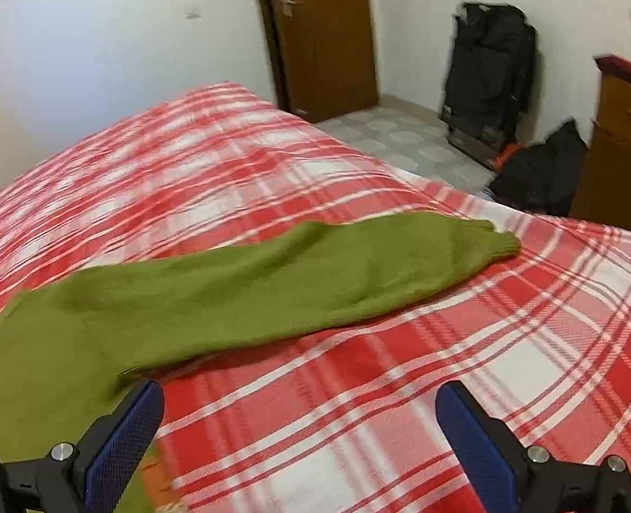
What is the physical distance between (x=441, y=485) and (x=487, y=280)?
0.187 metres

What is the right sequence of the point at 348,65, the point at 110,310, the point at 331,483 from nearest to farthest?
the point at 331,483
the point at 110,310
the point at 348,65

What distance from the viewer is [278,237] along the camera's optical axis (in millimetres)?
325

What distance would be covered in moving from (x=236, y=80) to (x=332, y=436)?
7.867ft

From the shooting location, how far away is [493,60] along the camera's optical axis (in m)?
1.304

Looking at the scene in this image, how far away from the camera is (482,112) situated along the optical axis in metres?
1.525

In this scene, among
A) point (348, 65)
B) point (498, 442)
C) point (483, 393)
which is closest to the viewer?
point (498, 442)

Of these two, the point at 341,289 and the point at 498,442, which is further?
the point at 341,289

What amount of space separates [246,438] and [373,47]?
2.833 m

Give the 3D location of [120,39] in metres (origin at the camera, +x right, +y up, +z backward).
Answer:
(-1.215, 1.452, -1.496)

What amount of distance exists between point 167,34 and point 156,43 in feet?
0.314

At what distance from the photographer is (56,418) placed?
0.194m

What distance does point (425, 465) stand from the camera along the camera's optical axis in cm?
16.0

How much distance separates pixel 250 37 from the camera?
192.5 centimetres

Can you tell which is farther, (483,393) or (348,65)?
(348,65)

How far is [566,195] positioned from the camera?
1.027 meters

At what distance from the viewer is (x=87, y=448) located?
0.057 meters

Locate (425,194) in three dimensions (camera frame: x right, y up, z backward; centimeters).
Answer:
(14.9, 8.6, -42.2)

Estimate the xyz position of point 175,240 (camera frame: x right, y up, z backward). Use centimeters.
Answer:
(-16.5, 2.1, -36.5)

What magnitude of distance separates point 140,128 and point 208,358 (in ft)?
2.927

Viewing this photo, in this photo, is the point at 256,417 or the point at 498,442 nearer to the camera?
the point at 498,442

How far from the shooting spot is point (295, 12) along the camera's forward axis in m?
1.819

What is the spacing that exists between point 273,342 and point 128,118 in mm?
1306
